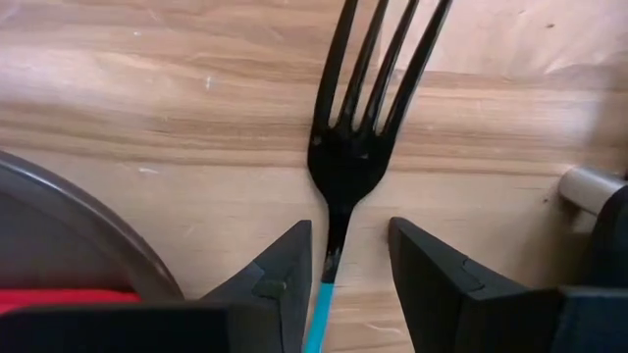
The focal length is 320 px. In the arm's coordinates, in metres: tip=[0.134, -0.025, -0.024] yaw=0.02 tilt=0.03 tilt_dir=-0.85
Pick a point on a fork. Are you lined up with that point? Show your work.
Fork: pixel (349, 152)
Going straight down, the gripper lands at: (350, 231)
Error right in the image ≈ -0.001 m
Error up in the image ≈ 0.028 m
Image right, in the arm's axes = (cos(yaw), sin(yaw)) = (cos(0.02), sin(0.02)) = (1.000, 0.020)
Image up, in the arm's axes = (-sin(yaw), cos(yaw)) = (-0.020, 1.000)
Move = error right × image right + error up × image up = -0.001 × (1.000, 0.020) + 0.028 × (-0.020, 1.000) = (-0.002, 0.028) m
New position = tip + move = (0.134, -0.025) + (-0.002, 0.028) = (0.132, 0.003) m
Distance to move = √((-0.002)² + 0.028²) = 0.028 m
Lined up (within 0.02 m)? 0.028 ≥ 0.02, so no
